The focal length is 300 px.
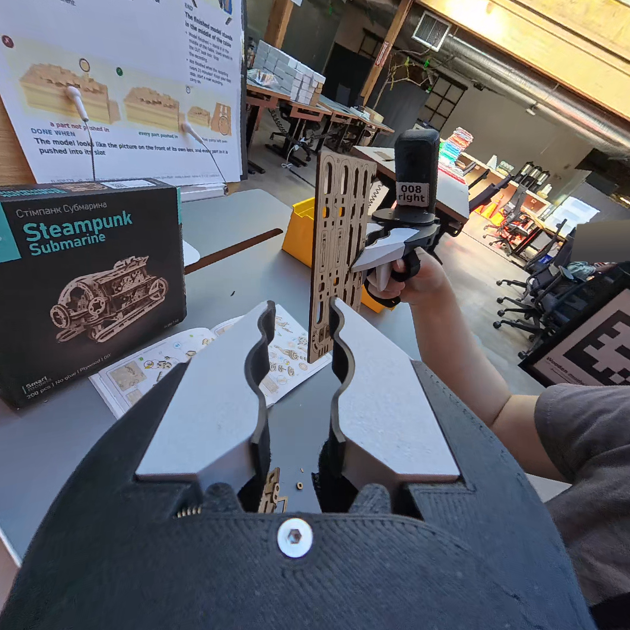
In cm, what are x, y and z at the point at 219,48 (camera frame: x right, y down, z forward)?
(-11.8, -32.6, 38.1)

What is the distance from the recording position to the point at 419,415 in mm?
76

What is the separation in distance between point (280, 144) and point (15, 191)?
491.1 cm

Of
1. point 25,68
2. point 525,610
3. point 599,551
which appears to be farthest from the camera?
point 599,551

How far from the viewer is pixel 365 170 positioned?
0.850 feet

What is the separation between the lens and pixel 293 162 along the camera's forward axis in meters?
4.134

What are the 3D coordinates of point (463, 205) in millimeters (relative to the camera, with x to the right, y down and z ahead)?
(920, -677, 1943)

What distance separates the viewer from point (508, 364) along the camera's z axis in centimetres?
256.7

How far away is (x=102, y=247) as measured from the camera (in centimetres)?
26.5

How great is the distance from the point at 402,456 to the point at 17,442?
0.333 meters

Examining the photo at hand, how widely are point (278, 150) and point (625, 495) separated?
466.3 centimetres

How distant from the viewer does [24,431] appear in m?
0.248

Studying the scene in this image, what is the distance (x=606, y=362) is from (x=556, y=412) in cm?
50.9

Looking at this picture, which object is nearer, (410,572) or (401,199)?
(410,572)

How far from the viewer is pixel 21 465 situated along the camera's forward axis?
0.231 meters

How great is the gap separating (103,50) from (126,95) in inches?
1.35

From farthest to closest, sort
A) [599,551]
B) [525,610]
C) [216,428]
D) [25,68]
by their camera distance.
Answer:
[599,551] → [25,68] → [216,428] → [525,610]

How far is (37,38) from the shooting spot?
23.2cm

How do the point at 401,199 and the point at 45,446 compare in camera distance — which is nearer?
the point at 45,446

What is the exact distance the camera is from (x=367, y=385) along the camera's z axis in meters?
0.085

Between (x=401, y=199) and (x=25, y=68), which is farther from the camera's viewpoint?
(x=401, y=199)

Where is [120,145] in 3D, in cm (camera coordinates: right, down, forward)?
(-19.8, -17.1, 30.6)

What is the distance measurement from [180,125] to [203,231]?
25.0 centimetres
